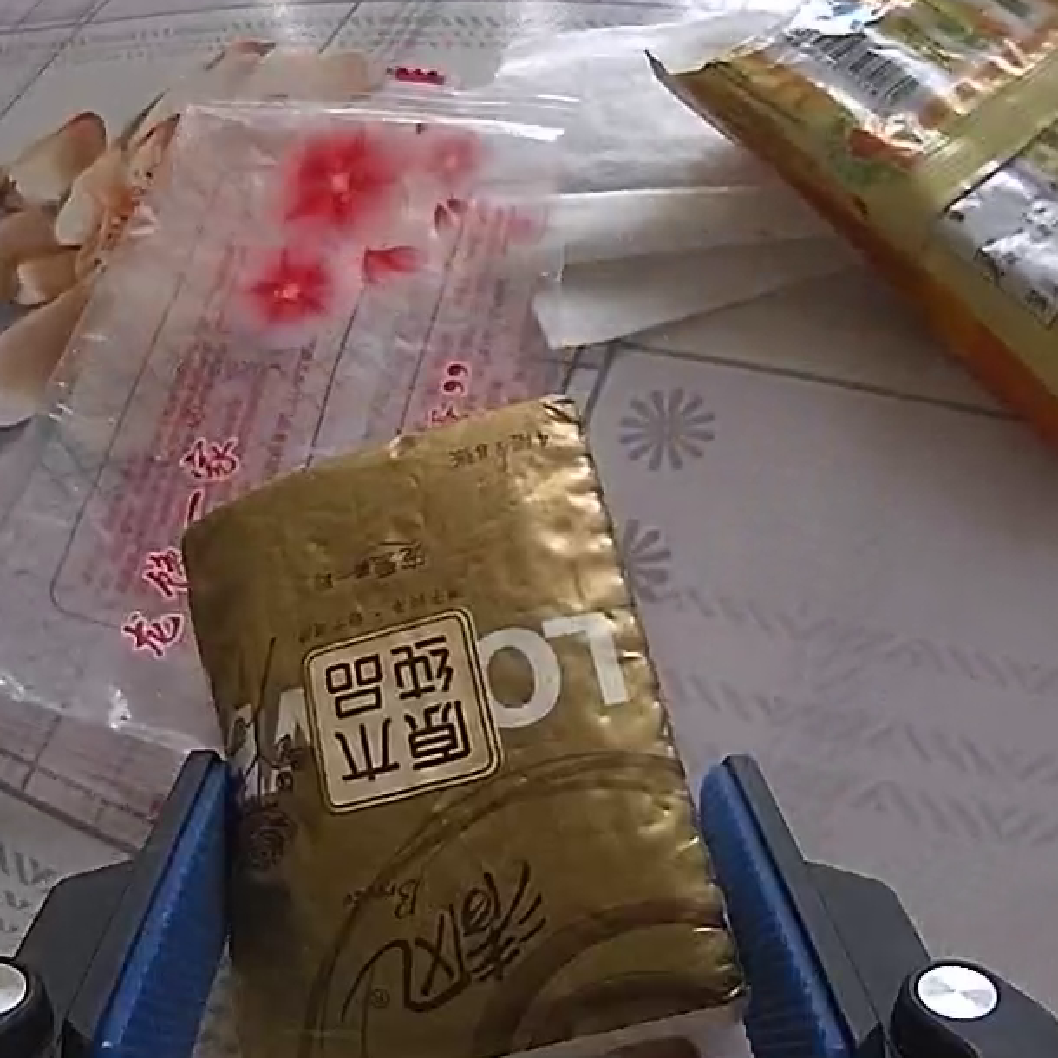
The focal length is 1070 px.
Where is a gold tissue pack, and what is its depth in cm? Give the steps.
Pixel: (457, 760)
Edges: (237, 810), (660, 700)
Span in pixels = √((660 − 237)² + (810 − 700)²) = 437 px
Actual span ≈ 4.5 cm
Distance = focal length × actual span / span in pixels = 1070 × 4.5 / 437 = 11.0 cm
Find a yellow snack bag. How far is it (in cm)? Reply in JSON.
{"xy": [1029, 153], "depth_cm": 14.2}
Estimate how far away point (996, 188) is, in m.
0.14
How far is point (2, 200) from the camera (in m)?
0.23
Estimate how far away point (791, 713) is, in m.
0.13
